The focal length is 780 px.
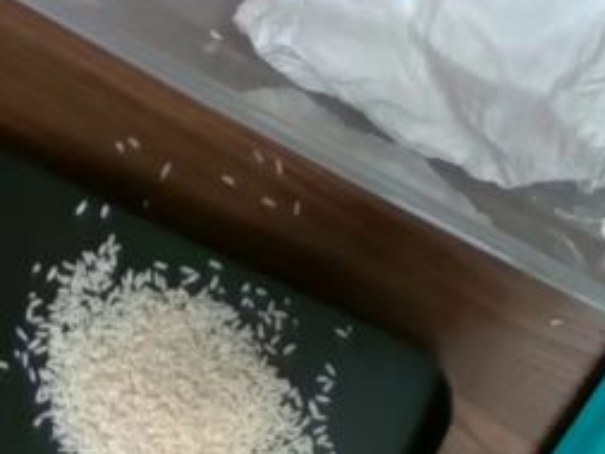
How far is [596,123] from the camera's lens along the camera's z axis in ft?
0.828

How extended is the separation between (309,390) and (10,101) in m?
0.185

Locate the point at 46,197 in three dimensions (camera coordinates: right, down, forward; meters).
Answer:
(-0.110, -0.013, 0.375)

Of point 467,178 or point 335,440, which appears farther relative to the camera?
point 335,440

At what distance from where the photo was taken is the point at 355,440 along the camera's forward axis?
13.58 inches

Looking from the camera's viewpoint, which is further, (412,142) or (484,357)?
(484,357)

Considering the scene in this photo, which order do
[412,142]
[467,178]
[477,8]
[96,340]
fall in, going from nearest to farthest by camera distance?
[477,8] < [412,142] < [467,178] < [96,340]

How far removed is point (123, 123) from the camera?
365 millimetres

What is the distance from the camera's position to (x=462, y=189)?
322mm

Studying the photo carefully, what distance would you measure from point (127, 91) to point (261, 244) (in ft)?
0.292

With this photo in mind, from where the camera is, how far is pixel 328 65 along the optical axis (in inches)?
11.15

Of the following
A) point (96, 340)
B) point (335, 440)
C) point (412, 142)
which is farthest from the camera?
point (96, 340)

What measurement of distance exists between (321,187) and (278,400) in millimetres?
96

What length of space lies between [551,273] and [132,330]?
20.7 centimetres

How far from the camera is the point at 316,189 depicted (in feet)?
1.124

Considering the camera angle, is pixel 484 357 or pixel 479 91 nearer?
pixel 479 91

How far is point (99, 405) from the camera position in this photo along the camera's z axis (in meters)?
0.375

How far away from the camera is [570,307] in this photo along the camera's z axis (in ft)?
1.034

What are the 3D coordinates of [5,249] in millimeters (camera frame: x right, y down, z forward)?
(-130, 11, 383)

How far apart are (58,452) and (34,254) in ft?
0.303

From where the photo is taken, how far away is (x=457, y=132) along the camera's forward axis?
0.280m

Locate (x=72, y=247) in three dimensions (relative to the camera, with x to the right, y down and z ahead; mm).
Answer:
(-99, 9, 374)

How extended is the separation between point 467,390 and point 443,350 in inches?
0.82
